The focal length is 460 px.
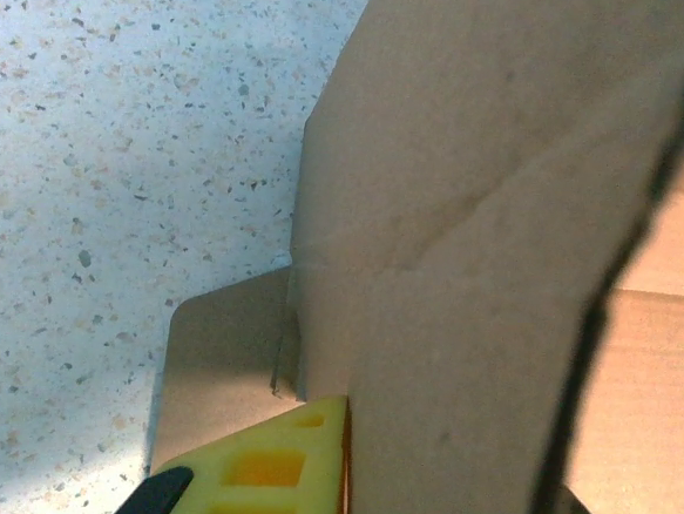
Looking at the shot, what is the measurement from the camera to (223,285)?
160 millimetres

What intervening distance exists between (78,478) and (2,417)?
27 mm

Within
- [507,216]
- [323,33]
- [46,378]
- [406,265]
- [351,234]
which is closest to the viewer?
[507,216]

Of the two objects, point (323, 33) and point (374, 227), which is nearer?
point (374, 227)

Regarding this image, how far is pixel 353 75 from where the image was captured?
4.71 inches

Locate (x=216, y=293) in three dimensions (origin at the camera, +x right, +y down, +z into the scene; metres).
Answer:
(-0.043, 0.013, 0.157)

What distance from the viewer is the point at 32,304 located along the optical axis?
0.139 metres

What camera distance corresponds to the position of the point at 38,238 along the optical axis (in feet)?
0.470

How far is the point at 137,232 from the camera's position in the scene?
0.154 metres

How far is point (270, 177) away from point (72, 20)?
8.8 centimetres

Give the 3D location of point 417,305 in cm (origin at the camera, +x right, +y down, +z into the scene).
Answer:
(1.1, 0.7, 6.8)

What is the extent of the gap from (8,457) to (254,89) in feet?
0.477

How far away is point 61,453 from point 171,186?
9.0cm

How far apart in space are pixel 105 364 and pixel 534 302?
13.7cm

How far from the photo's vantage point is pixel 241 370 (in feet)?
0.506

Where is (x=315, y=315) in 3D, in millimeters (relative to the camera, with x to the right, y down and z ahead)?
(-8, 17, 131)

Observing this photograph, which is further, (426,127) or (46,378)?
(46,378)

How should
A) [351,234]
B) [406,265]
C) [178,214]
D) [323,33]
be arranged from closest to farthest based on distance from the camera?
[406,265]
[351,234]
[178,214]
[323,33]

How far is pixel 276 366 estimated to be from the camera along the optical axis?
0.158 metres

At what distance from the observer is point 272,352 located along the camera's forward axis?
159 mm

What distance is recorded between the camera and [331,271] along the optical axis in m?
0.117

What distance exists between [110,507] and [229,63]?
158 millimetres
